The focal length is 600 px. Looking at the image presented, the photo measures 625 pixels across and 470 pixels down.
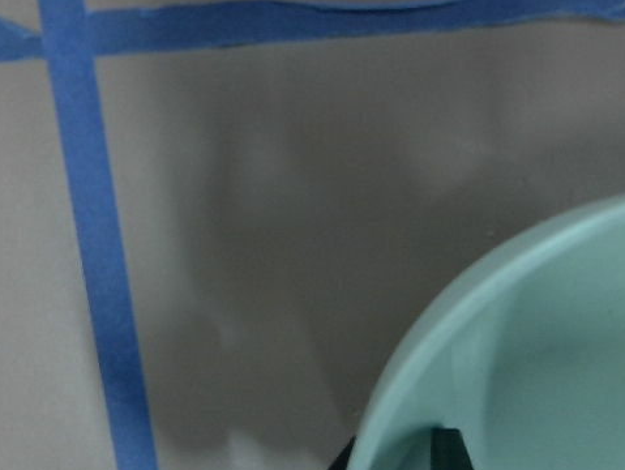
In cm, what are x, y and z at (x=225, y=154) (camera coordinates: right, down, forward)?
(-2.1, -1.9, 14.8)

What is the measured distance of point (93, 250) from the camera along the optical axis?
0.492 ft

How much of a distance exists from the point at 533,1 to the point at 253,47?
0.068 meters

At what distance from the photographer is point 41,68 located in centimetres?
14.3

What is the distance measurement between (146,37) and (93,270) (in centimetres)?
5.7

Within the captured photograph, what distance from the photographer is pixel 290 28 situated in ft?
0.474

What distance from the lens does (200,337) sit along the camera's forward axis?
154mm

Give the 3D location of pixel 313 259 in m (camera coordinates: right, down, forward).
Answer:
(0.000, 0.006, 0.153)

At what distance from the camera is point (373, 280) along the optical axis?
0.505ft

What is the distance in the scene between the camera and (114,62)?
0.144 metres

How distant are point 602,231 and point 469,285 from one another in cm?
3.2

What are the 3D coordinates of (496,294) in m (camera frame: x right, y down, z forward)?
(0.043, 0.014, 0.138)

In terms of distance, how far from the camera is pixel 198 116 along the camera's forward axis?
0.147m

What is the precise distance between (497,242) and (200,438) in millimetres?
92

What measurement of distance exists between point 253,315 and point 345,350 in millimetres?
25

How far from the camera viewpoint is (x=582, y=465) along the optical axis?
15.0 centimetres

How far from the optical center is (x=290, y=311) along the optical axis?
154 millimetres
